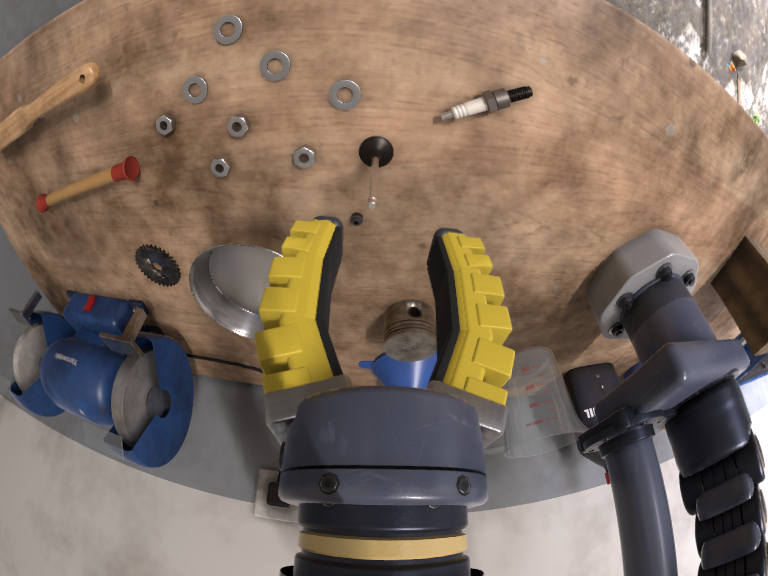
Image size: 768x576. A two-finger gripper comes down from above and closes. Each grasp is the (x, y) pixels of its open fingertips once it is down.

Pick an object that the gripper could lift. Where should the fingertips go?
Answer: [[75, 170], [88, 196]]

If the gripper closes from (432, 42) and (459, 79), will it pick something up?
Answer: No

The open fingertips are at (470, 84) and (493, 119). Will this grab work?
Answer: Yes

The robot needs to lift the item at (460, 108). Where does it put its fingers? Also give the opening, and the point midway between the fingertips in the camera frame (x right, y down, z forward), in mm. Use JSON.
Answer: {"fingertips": [[474, 79], [494, 122]], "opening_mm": 39, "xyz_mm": [75, -139, 199]}

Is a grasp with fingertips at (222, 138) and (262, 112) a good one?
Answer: Yes

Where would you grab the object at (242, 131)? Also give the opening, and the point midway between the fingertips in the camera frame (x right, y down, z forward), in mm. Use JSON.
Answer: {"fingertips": [[226, 106], [255, 142]], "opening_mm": 40, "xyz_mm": [-114, -131, 212]}

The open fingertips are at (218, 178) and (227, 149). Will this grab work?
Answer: Yes

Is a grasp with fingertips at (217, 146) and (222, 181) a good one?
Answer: Yes

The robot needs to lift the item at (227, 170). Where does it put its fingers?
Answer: [[207, 149], [239, 180]]

